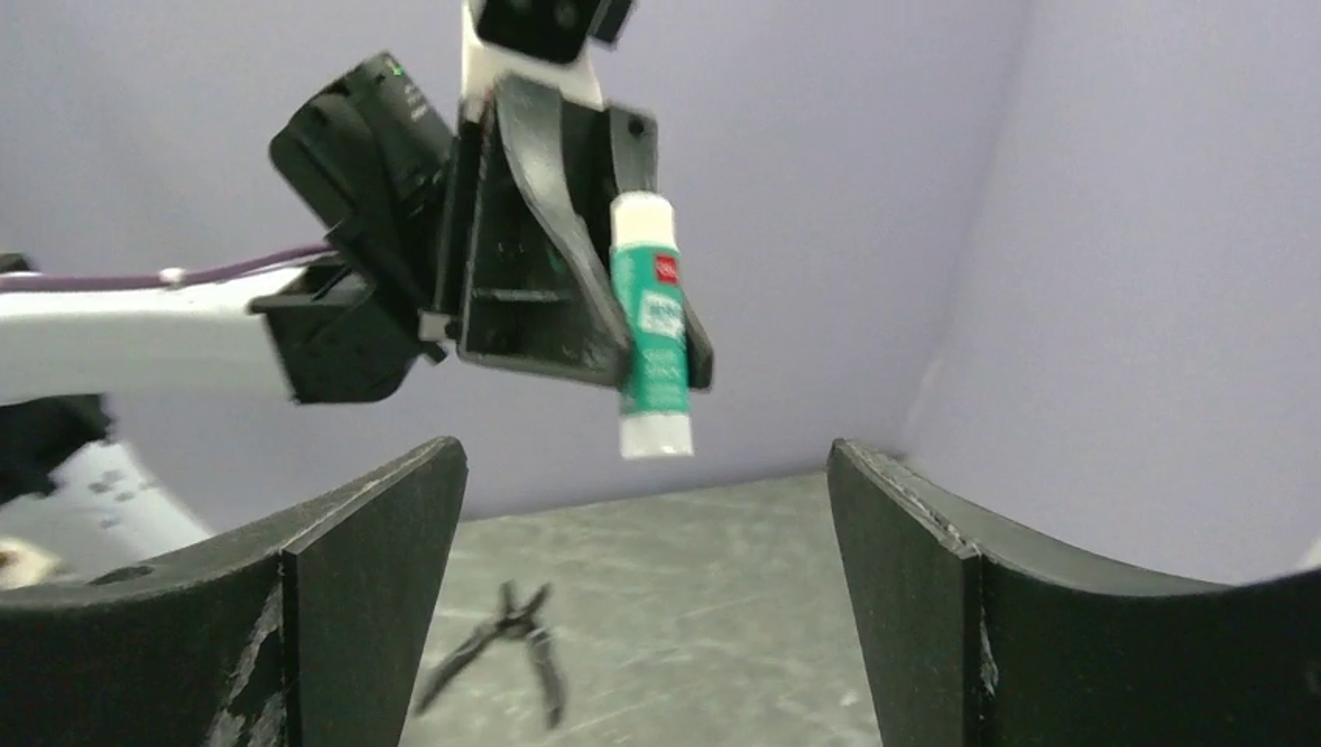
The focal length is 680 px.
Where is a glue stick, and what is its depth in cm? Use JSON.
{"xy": [644, 252], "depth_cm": 19.3}
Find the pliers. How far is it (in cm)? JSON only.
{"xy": [516, 626], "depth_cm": 69.7}
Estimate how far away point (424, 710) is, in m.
0.618
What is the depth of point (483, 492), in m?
0.836
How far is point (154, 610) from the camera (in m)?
0.061
